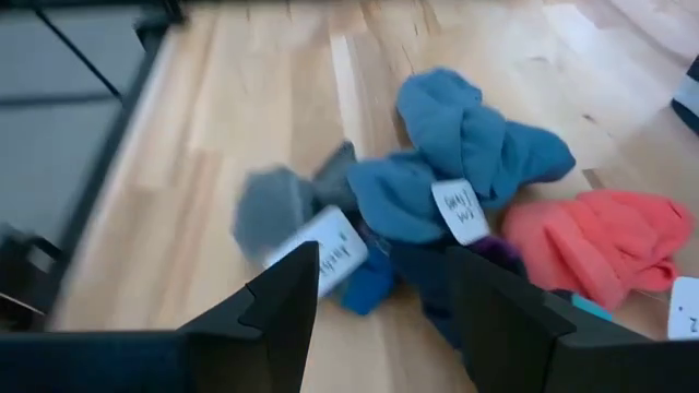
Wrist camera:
Please report the left/right offset of the garment @ [597, 241] from the gripper. [centimeters]
Answer:
12.5 cm to the right
how far in front of the tool tip is the garment @ [597, 241], along the approach
[centimeters]
Answer:
7.8 cm
What's the remaining forward stroke to the paper tag @ [452, 192] (centimeters)?
Answer:
8.9 cm
gripper has to go right for the paper tag @ [452, 192]?
Answer:
yes
